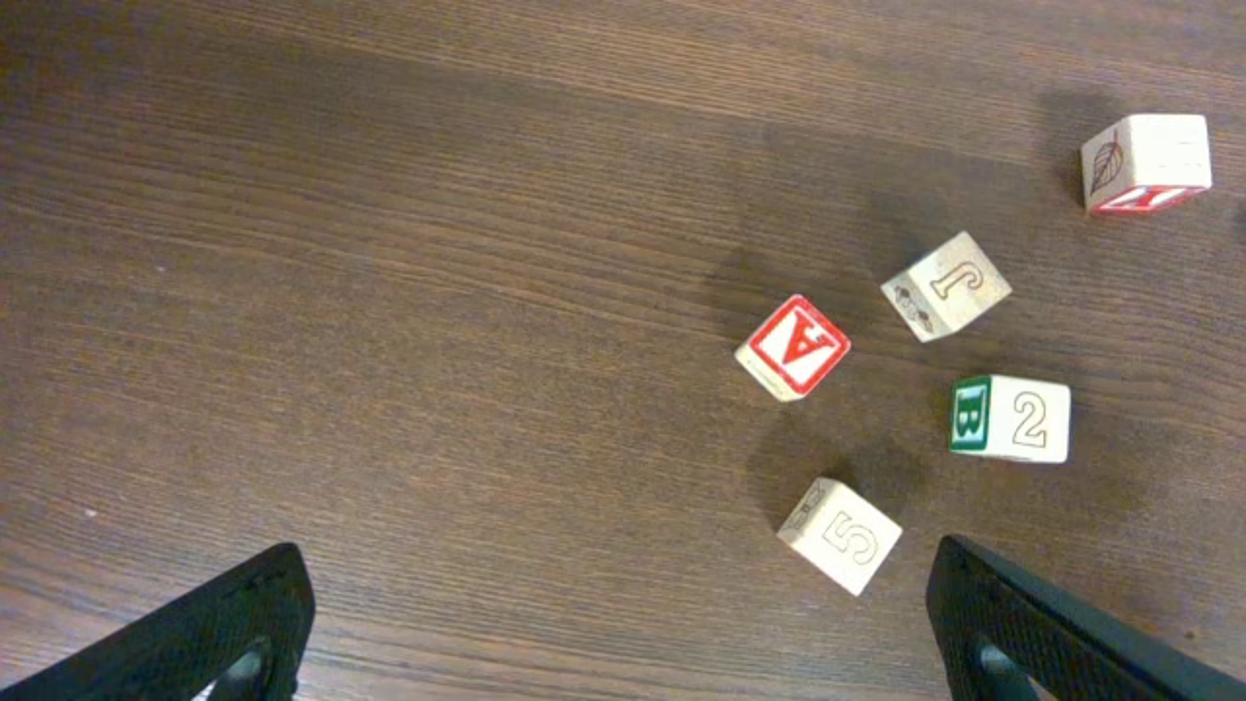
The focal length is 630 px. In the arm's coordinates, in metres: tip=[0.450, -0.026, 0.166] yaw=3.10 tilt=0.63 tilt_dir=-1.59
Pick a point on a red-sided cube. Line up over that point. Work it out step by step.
Red-sided cube: at (1147, 160)
Going straight down, the gripper lands at: (627, 503)
Gap right in the image ≈ 0.210 m
Gap up in the image ≈ 0.139 m
Image right, in the arm's axes = (cos(yaw), sin(yaw)) = (cos(3.10), sin(3.10)) = (-0.999, 0.042)
Image up, in the arm's axes = (-sin(yaw), cos(yaw)) = (-0.042, -0.999)
Move = gap right * image right + gap up * image up = 0.210 * (-0.999, 0.042) + 0.139 * (-0.042, -0.999) = (-0.216, -0.130) m
Goal = tip + move = (0.450, -0.026) + (-0.216, -0.130) = (0.234, -0.156) m
Length of the move = sqrt((-0.216)^2 + (-0.130)^2) = 0.252 m
Already lined up (within 0.02 m)? 0.252 >= 0.02, so no
